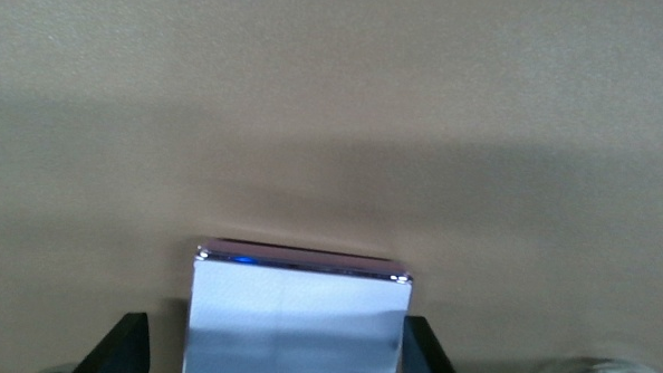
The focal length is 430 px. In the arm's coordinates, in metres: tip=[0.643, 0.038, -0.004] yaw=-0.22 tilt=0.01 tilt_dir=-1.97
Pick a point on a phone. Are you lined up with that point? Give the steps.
Phone: pixel (295, 346)
Going straight down, the gripper lands at: (280, 326)
Gap right in the picture ~ 0.006 m
Gap up in the picture ~ -0.001 m
Picture right, in the arm's axes = (cos(yaw), sin(yaw)) = (cos(-0.22), sin(-0.22)) = (0.976, -0.218)
Picture up, in the arm's axes = (-sin(yaw), cos(yaw)) = (0.218, 0.976)
Move = gap right * picture right + gap up * picture up = 0.006 * (0.976, -0.218) + (-0.001) * (0.218, 0.976) = (0.006, -0.002) m
Goal = tip + move = (0.643, 0.038) + (0.006, -0.002) = (0.649, 0.036) m
Length of the move = sqrt(0.006**2 + (-0.002)**2) = 0.006 m
Lined up (within 0.02 m)? 0.006 < 0.02, so yes
